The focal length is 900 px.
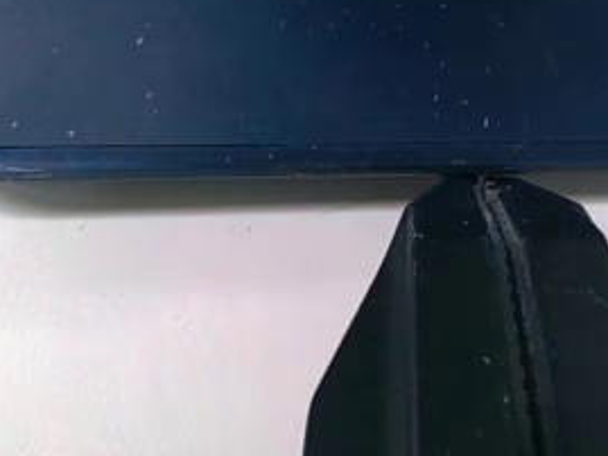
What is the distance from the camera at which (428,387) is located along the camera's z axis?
6.3 centimetres

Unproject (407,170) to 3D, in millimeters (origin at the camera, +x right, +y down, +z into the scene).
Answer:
(11, -6, 93)

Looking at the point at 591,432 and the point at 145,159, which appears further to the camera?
the point at 145,159

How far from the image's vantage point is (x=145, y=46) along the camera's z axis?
89mm

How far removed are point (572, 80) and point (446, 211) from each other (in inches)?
1.04

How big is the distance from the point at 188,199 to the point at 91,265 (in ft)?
0.042

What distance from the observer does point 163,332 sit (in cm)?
10.3

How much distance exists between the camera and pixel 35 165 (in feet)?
0.294

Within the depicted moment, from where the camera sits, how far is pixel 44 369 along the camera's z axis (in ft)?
0.334

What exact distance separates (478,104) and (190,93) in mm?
30

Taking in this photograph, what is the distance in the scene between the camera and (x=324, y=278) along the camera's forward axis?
10.1 cm

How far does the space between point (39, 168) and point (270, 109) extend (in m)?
0.023

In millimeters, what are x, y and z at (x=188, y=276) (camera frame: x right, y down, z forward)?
(-13, 5, 103)

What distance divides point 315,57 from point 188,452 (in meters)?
0.045

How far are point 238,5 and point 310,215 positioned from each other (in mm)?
25

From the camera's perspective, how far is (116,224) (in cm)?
10.3

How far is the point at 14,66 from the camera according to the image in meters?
0.088

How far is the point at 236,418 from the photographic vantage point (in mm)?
102

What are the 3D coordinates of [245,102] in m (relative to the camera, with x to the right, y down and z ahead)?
(-0.006, -0.013, 0.090)
